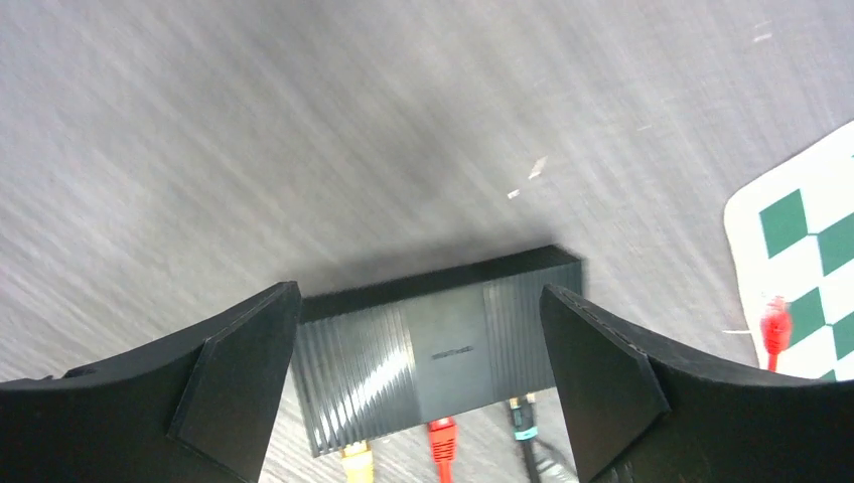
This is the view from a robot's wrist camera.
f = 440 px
Using column numbers that increase to the right, is the column of the yellow plug at <357, 457> the bigger number compared with the red plug at <777, 326>?
No
Fill the blank with left or right so the sentence is incorrect for the camera view: 'The gripper is not to the ___ of the red plug at <777, 326>.'
Left
